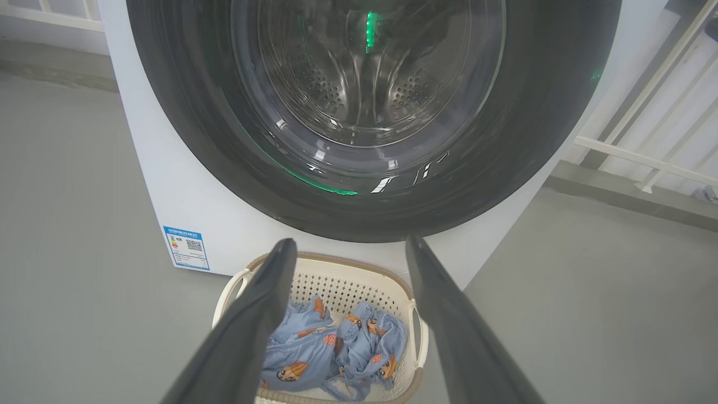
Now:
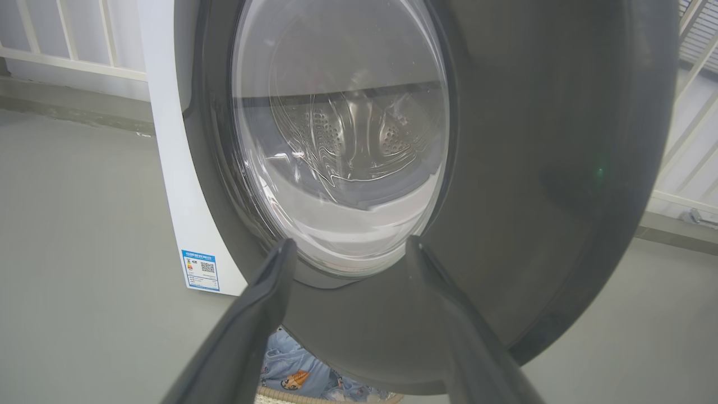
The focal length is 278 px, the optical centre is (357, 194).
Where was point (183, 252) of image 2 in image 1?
[165, 229]
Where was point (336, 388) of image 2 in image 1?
[338, 377]
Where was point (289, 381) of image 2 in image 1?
[285, 373]
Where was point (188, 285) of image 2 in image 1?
[175, 263]
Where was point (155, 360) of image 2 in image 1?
[139, 346]
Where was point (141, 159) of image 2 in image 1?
[125, 124]
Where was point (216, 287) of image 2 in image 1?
[206, 266]
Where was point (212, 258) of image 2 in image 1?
[198, 235]
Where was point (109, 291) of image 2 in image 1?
[88, 270]
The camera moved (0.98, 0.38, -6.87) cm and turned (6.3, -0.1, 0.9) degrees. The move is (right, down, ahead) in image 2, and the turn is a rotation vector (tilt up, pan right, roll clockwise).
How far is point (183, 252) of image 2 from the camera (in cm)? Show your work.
Match in image 1: (165, 229)
Lens distortion: small
Without the rotation = (165, 229) rotated by (-6.3, 0.1, -0.9) degrees = (163, 264)
Parallax in x = 163 - 183 = -20 px
Pixels from centre = 163 - 357 = -194 px
Depth = (focal length * move right - pixels from centre * move ahead) / parallax = (278 * 0.98 - (-194) * (-6.87)) / (-20) = (272.44 - 1332.78) / (-20) = -1060.34 / (-20) = 53.0 cm
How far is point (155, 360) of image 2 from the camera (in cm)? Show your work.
Match in image 1: (139, 346)
Lens distortion: too large to triangulate
Estimated depth ≈ 46.9 cm
